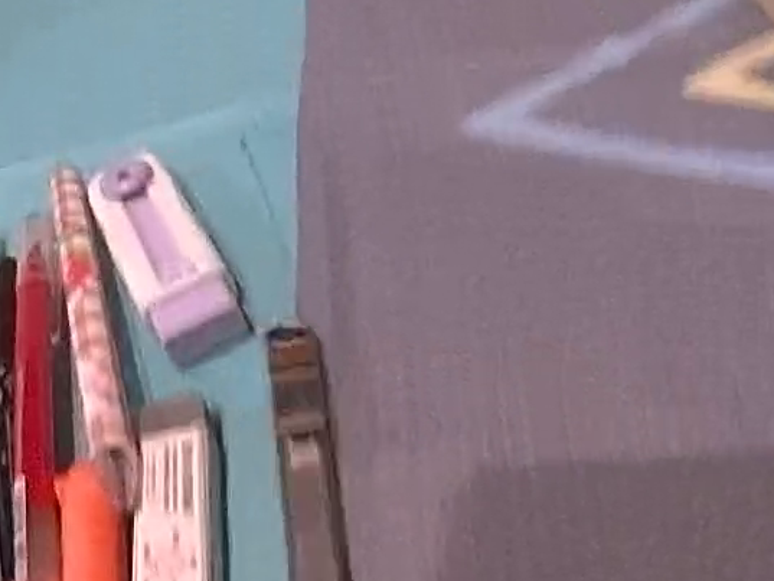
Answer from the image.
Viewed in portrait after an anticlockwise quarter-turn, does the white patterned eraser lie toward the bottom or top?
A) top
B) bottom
B

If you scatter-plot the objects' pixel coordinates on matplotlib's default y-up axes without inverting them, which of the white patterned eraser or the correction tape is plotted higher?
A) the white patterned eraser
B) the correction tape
A

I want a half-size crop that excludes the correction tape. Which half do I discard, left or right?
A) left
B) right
A

